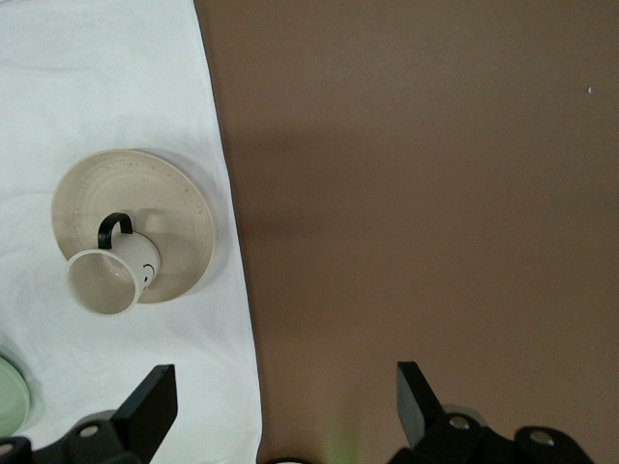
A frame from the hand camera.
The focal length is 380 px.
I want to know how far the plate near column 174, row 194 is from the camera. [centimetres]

51.6 cm, roughly.

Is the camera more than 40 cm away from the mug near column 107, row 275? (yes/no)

yes

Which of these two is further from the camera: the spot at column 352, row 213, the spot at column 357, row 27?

The spot at column 352, row 213 is the farther one.

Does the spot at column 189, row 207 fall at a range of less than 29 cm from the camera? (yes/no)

no

